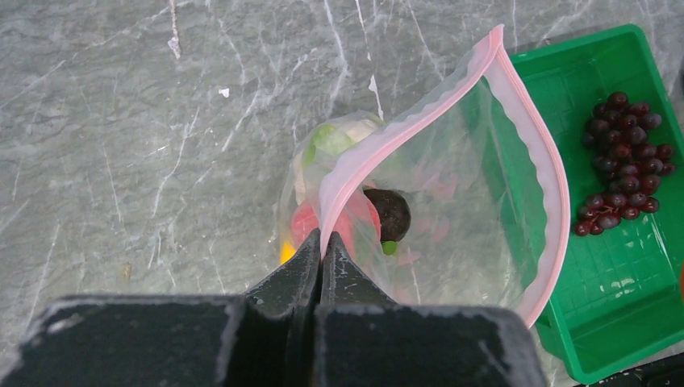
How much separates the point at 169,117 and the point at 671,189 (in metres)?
0.624

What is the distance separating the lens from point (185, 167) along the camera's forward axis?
0.389 m

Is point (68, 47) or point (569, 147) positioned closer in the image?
point (68, 47)

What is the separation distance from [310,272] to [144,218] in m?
0.348

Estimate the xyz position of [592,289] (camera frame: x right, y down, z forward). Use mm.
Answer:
(329, 123, 451)

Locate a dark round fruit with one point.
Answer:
[389,212]

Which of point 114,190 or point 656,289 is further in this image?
point 656,289

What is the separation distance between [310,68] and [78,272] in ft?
1.118

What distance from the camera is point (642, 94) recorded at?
1.442 ft

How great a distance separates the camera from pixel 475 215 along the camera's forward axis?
17.17 inches

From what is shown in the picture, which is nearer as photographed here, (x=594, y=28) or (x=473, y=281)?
(x=473, y=281)

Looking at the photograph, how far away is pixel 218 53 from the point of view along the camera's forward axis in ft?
1.335

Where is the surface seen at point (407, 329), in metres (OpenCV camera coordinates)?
(0.006, 0.013, 0.032)

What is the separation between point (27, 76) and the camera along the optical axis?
37.3 cm

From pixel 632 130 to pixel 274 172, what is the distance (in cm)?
42.7

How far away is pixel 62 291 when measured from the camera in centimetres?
35.8

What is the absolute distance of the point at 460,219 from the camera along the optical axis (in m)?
0.433

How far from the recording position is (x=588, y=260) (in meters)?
0.454
